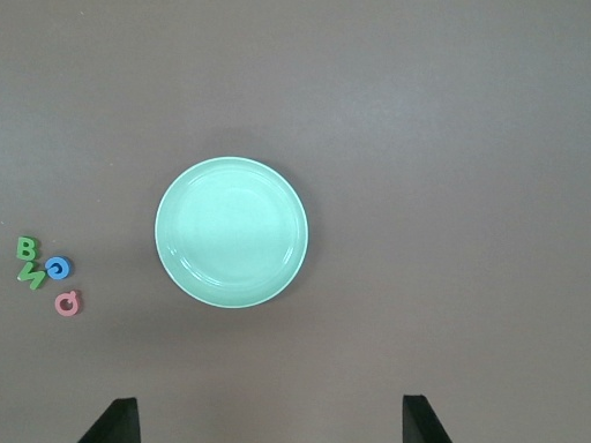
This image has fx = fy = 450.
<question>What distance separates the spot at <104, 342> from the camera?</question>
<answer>Roughly 62.6 cm.</answer>
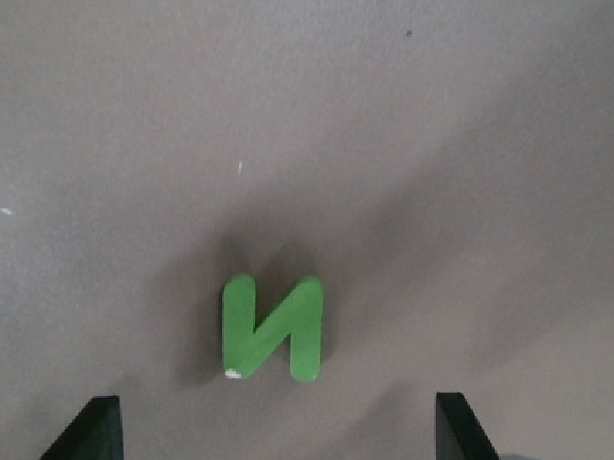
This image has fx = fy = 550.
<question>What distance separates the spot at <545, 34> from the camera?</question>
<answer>Roughly 15.5 cm.</answer>
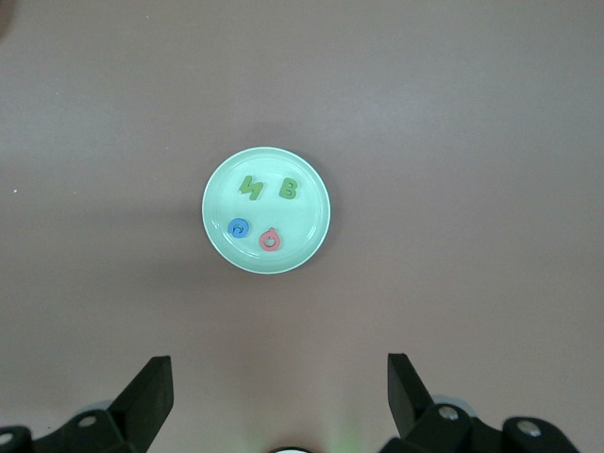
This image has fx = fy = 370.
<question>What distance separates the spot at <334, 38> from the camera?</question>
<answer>Roughly 53.5 cm.</answer>
